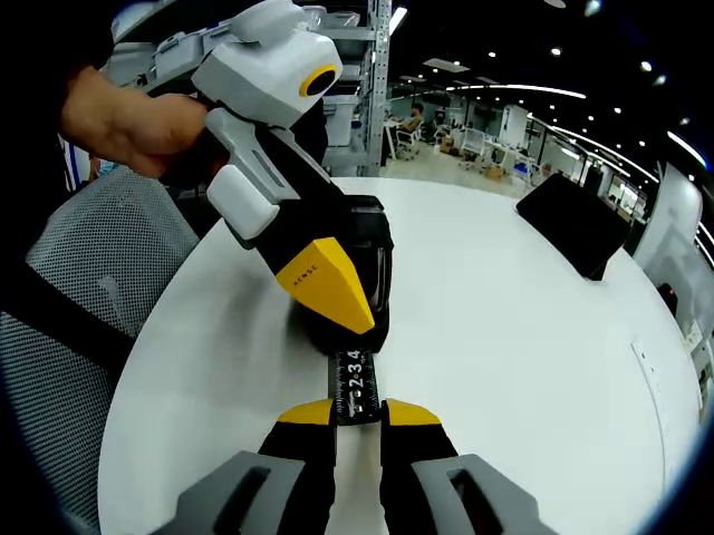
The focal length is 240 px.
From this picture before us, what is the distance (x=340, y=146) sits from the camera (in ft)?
3.49

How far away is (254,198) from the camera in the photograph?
8.6cm

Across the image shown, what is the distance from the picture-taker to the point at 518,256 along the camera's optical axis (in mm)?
268

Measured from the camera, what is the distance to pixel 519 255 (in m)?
0.27

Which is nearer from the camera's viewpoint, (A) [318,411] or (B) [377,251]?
(A) [318,411]

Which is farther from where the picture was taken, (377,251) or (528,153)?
(528,153)

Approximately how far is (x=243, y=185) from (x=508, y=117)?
20.222 feet

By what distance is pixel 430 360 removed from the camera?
157mm

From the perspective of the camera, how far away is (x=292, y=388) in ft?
0.45

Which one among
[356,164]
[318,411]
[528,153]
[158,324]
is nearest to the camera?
[318,411]

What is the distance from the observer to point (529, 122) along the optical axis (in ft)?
11.08

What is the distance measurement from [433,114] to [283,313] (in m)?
6.18

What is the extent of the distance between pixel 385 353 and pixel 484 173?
4.44 meters

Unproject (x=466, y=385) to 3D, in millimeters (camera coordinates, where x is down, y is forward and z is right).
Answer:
(70, 140, 73)

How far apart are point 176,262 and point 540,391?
411 millimetres

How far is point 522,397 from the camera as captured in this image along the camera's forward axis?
0.419 ft

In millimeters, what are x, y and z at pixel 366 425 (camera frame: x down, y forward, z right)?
(84, 121, 4)
